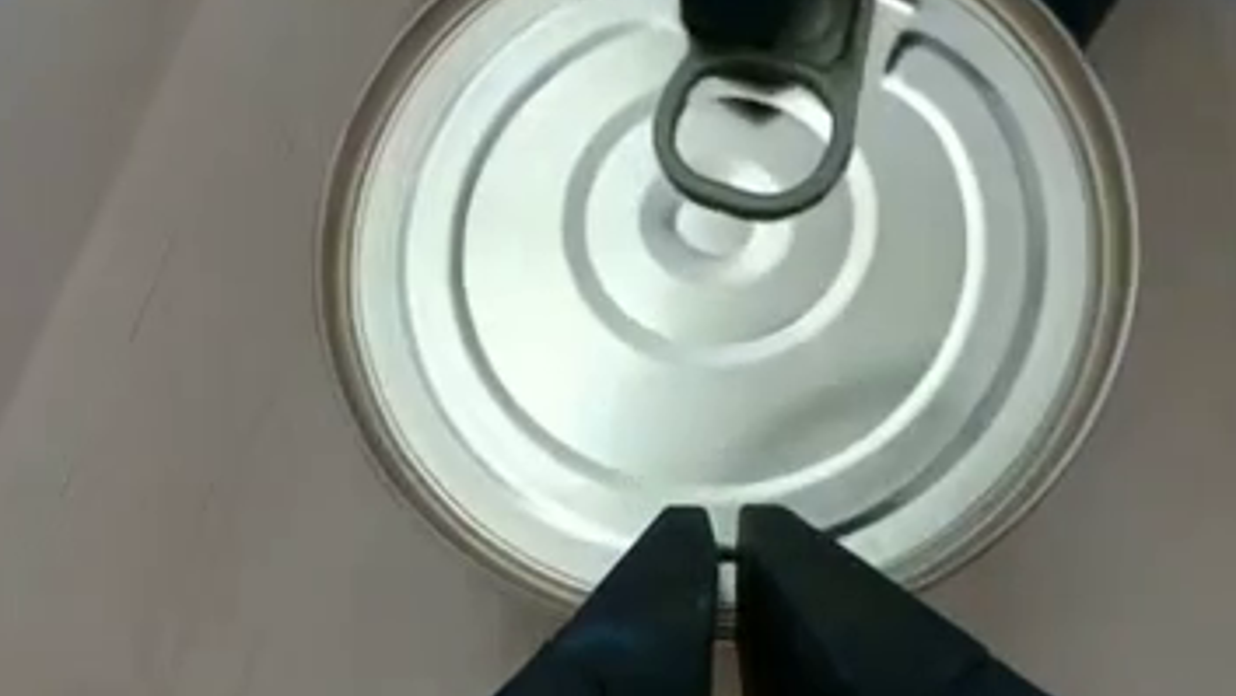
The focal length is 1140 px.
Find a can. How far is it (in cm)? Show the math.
Position in the image: (621, 354)
Edge pixels: (325, 262), (1136, 221)
Span in pixels = sqrt((1136 - 325)^2 + (262 - 221)^2) = 812 px
Actual span: about 8.0 cm
Depth = focal length * actual span / span in pixels = 1140 * 8.0 / 812 = 11.2 cm
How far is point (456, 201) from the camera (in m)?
0.114
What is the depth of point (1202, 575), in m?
0.130
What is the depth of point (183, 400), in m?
0.164
